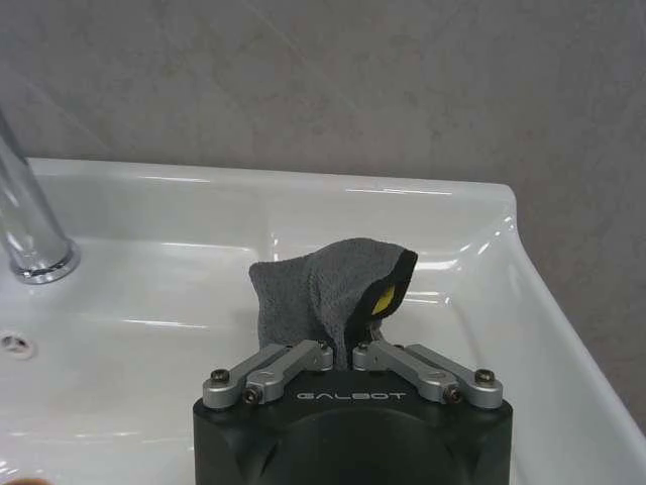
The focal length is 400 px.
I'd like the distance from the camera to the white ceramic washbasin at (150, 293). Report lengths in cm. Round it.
32
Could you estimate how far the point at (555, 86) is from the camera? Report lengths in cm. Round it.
31
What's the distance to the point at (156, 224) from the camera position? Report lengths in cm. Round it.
34
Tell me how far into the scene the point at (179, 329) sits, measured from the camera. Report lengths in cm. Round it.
30
